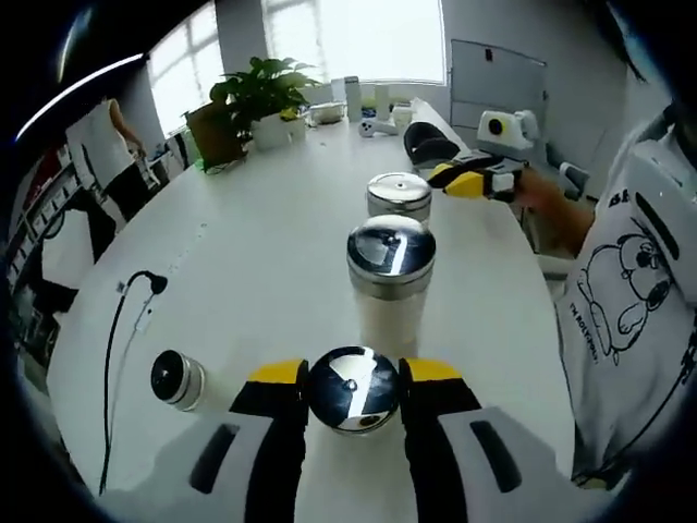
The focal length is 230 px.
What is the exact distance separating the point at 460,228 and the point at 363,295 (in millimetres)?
254

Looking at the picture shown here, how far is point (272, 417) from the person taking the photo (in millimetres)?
59

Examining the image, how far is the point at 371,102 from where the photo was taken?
928 millimetres

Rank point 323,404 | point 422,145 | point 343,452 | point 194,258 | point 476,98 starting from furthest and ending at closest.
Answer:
point 476,98 > point 422,145 > point 194,258 > point 343,452 > point 323,404

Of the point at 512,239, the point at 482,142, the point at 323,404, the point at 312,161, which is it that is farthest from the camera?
the point at 312,161

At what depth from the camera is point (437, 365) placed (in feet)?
0.296

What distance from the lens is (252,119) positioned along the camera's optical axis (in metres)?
0.634

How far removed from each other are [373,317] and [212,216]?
1.487 feet

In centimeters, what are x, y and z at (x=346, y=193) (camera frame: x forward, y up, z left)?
(42.6, 12.5, 1.7)

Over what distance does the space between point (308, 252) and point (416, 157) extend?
30.2cm

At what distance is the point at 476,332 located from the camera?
20.8cm

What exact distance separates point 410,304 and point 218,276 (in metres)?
0.290

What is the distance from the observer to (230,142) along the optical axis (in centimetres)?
67.1

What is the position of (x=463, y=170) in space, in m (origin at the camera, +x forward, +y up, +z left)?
(0.256, 0.114, -0.139)

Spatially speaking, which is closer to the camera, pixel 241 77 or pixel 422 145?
pixel 422 145

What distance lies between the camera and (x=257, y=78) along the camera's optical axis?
1.797 feet

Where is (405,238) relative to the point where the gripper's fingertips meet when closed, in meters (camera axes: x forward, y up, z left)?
(0.011, 0.063, -0.033)

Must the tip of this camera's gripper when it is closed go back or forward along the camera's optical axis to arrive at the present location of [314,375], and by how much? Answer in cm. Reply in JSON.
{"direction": "back", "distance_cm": 2.4}

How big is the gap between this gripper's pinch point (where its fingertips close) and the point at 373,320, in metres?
0.038

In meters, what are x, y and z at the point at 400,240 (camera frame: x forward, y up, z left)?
(0.134, 0.011, -0.027)

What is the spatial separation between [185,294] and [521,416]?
1.490 feet

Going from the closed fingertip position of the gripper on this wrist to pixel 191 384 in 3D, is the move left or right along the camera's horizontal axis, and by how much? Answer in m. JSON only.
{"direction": "left", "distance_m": 0.117}

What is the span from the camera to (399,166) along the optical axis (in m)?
0.501

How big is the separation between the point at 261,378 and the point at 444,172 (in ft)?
0.895

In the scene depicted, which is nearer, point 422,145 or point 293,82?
point 422,145

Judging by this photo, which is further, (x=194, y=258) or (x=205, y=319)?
(x=194, y=258)

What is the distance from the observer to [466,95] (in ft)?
4.726
